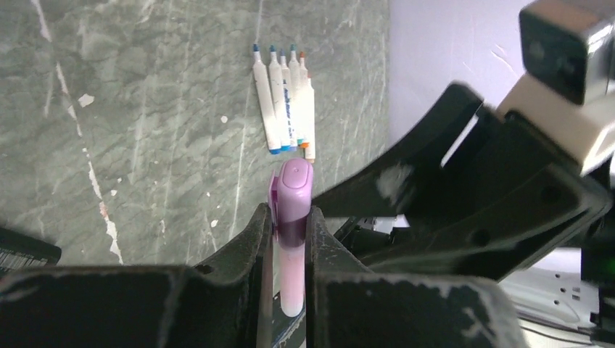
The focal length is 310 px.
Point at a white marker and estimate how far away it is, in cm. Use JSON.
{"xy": [259, 69], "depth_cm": 30.2}
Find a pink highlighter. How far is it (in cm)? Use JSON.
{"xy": [289, 185], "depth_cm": 12.4}
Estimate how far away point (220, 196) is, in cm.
28.9
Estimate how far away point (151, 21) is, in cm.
21.5
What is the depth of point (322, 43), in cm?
41.4
